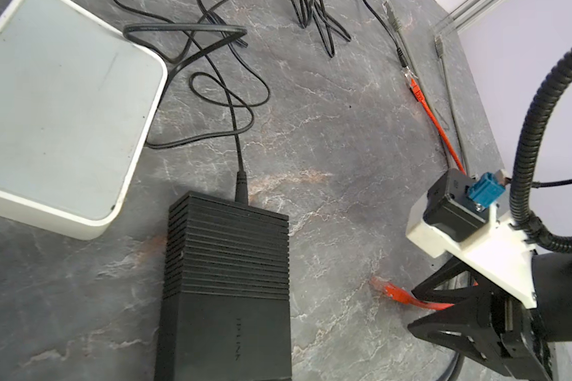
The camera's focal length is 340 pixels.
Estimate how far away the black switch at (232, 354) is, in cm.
17.5
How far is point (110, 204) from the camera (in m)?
0.159
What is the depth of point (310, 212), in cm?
27.4
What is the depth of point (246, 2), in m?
0.301
